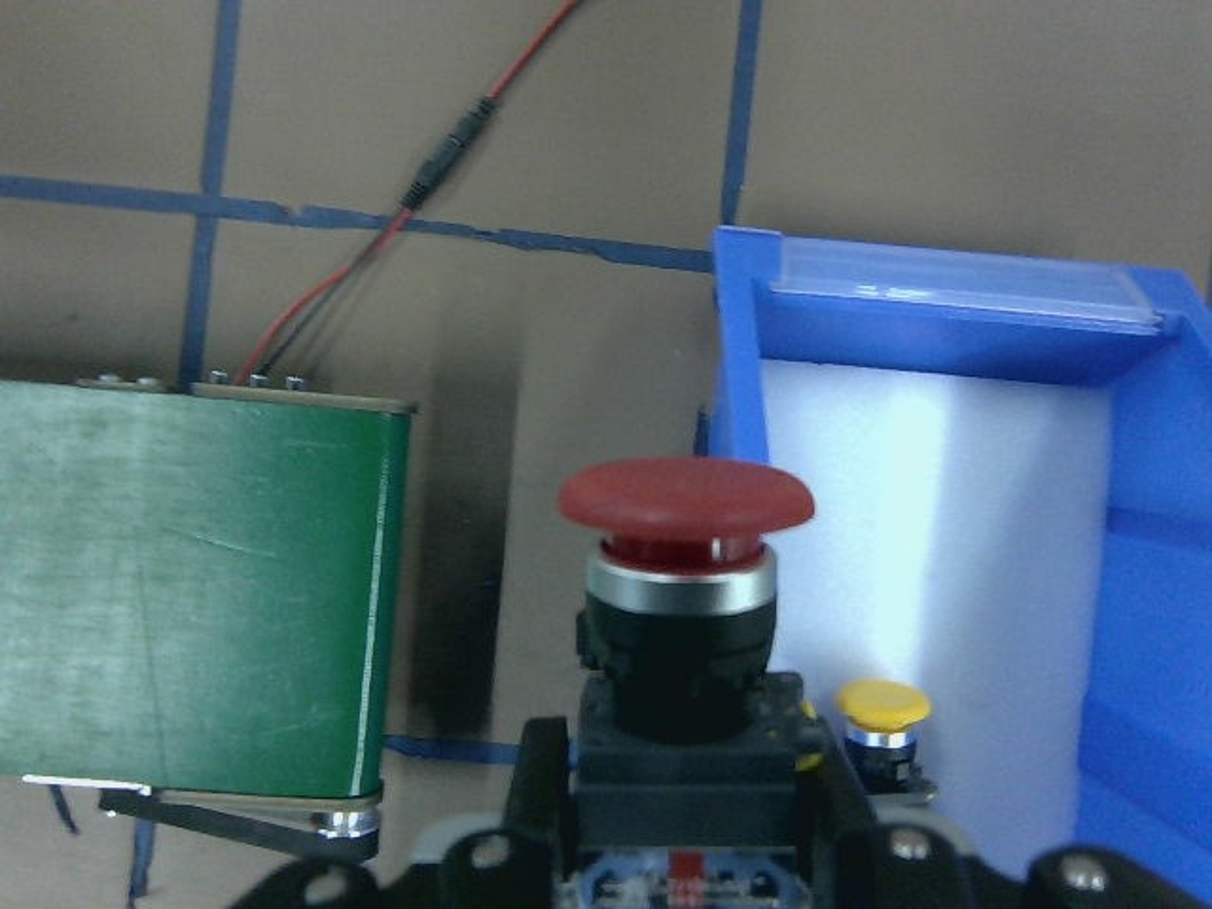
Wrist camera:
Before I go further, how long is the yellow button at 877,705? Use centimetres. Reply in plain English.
End to end, the yellow button at 877,705 spans about 3.8 centimetres.
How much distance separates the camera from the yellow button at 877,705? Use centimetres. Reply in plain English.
The camera sees the yellow button at 877,705 at a depth of 36.4 centimetres.
